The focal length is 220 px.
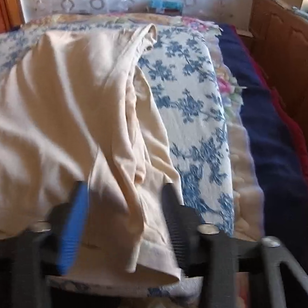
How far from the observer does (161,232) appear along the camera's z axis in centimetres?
13.6

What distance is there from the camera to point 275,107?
692mm

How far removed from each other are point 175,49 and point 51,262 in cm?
36.2

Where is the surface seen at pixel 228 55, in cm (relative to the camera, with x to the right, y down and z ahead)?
(37.6, -45.8, 92.5)

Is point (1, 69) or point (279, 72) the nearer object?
point (1, 69)

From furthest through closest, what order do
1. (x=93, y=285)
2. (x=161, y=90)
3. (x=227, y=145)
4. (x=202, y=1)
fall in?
(x=202, y=1) → (x=161, y=90) → (x=227, y=145) → (x=93, y=285)

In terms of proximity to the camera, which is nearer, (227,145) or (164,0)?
(227,145)

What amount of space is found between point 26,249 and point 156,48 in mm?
357

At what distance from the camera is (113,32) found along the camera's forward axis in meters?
0.281

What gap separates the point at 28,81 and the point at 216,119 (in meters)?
0.252

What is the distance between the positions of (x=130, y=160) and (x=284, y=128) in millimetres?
644

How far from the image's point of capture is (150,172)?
0.172 meters

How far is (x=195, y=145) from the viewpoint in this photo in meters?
0.211

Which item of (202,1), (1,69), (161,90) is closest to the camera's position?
(161,90)

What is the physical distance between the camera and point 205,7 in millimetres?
1695

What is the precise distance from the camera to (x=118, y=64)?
9.05 inches

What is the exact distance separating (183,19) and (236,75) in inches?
28.17

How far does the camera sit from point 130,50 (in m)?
0.253

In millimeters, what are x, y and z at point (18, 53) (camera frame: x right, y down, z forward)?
(-269, -202, 338)

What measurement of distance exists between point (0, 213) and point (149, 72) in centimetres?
25.4

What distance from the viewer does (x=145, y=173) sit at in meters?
0.167

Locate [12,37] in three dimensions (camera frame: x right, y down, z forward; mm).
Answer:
(-353, -292, 400)

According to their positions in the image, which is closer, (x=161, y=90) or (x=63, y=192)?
(x=63, y=192)
